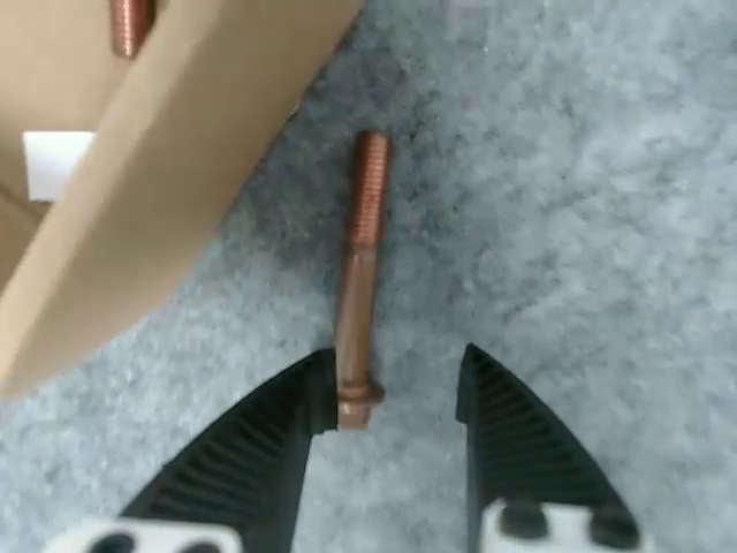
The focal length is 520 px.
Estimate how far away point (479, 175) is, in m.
0.13
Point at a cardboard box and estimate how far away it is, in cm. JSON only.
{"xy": [161, 174], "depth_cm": 8.9}
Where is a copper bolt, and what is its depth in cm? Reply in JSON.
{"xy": [358, 278], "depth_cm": 13.2}
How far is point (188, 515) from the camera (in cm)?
7.9
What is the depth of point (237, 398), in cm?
15.4
